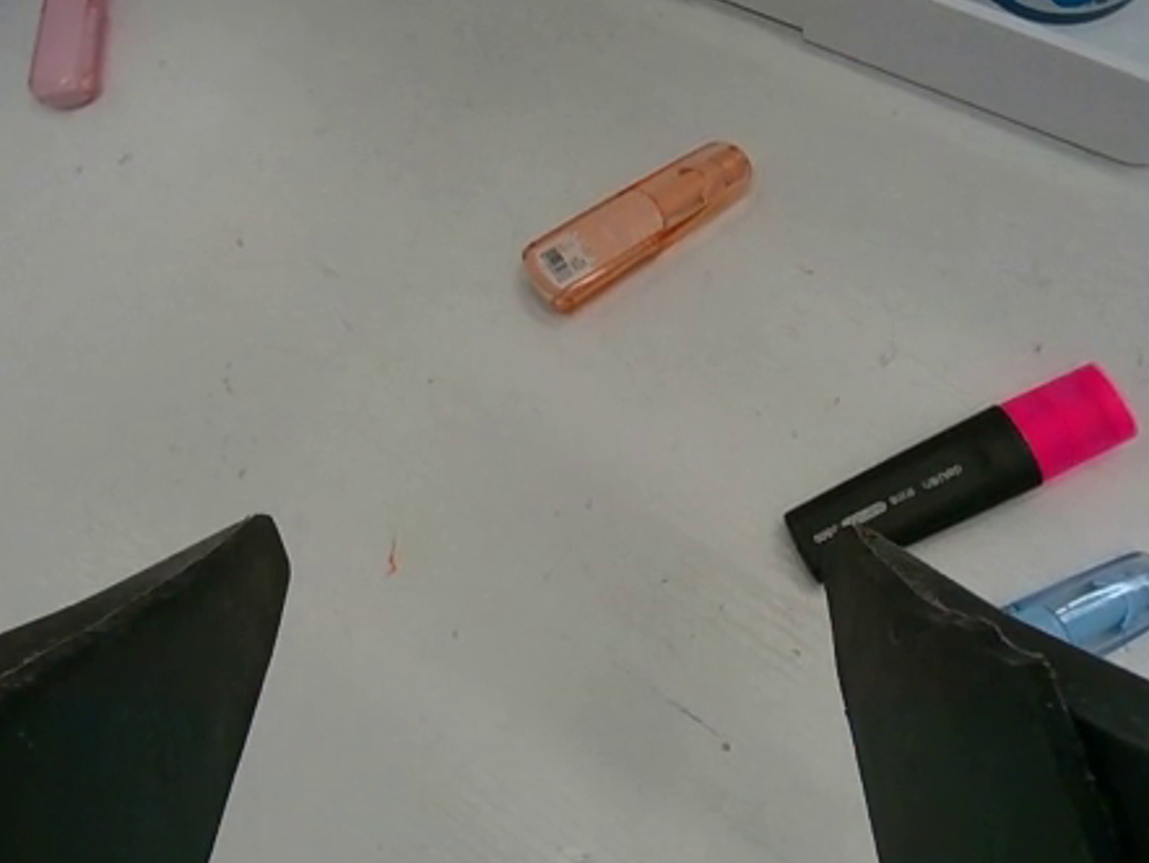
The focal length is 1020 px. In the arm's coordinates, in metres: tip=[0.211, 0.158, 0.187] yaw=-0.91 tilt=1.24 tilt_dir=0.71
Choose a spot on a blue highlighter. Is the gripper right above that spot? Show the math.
Blue highlighter: at (1124, 599)
Going straight down, the gripper lands at: (660, 681)
Error right in the image: about 0.132 m
Error up in the image: about 0.020 m
Image right, in the arm's axes = (cos(yaw), sin(yaw)) = (cos(-0.91), sin(-0.91)) = (0.614, -0.790)
Image up, in the arm's axes = (-sin(yaw), cos(yaw)) = (0.790, 0.614)
Move = error right * image right + error up * image up = 0.132 * (0.614, -0.790) + 0.020 * (0.790, 0.614) = (0.097, -0.092) m
New position = tip + move = (0.211, 0.158) + (0.097, -0.092) = (0.308, 0.066) m
Length of the move = sqrt(0.097^2 + (-0.092)^2) = 0.134 m
Lined up (within 0.02 m)? 0.134 >= 0.02, so no
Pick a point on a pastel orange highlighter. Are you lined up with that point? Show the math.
Pastel orange highlighter: at (599, 248)
Going straight down, the gripper lands at: (660, 681)
Error right in the image: about -0.017 m
Error up in the image: about 0.140 m
Image right, in the arm's axes = (cos(yaw), sin(yaw)) = (cos(-0.91), sin(-0.91)) = (0.614, -0.790)
Image up, in the arm's axes = (-sin(yaw), cos(yaw)) = (0.790, 0.614)
Move = error right * image right + error up * image up = -0.017 * (0.614, -0.790) + 0.140 * (0.790, 0.614) = (0.100, 0.099) m
New position = tip + move = (0.211, 0.158) + (0.100, 0.099) = (0.311, 0.257) m
Length of the move = sqrt(0.100^2 + 0.099^2) = 0.141 m
Lined up (within 0.02 m)? 0.141 >= 0.02, so no
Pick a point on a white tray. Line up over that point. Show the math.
White tray: at (1124, 87)
Going straight down, the gripper lands at: (660, 681)
Error right in the image: about 0.148 m
Error up in the image: about 0.170 m
Image right, in the arm's axes = (cos(yaw), sin(yaw)) = (cos(-0.91), sin(-0.91)) = (0.614, -0.790)
Image up, in the arm's axes = (-sin(yaw), cos(yaw)) = (0.790, 0.614)
Move = error right * image right + error up * image up = 0.148 * (0.614, -0.790) + 0.170 * (0.790, 0.614) = (0.225, -0.013) m
New position = tip + move = (0.211, 0.158) + (0.225, -0.013) = (0.436, 0.145) m
Length of the move = sqrt(0.225^2 + (-0.013)^2) = 0.225 m
Lined up before the move (within 0.02 m)? 0.225 >= 0.02, so no
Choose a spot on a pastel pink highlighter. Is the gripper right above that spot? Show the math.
Pastel pink highlighter: at (66, 68)
Going straight down, the gripper lands at: (660, 681)
Error right in the image: about -0.229 m
Error up in the image: about 0.235 m
Image right, in the arm's axes = (cos(yaw), sin(yaw)) = (cos(-0.91), sin(-0.91)) = (0.614, -0.790)
Image up, in the arm's axes = (-sin(yaw), cos(yaw)) = (0.790, 0.614)
Move = error right * image right + error up * image up = -0.229 * (0.614, -0.790) + 0.235 * (0.790, 0.614) = (0.045, 0.325) m
New position = tip + move = (0.211, 0.158) + (0.045, 0.325) = (0.256, 0.483) m
Length of the move = sqrt(0.045^2 + 0.325^2) = 0.328 m
Lined up (within 0.02 m)? 0.328 >= 0.02, so no
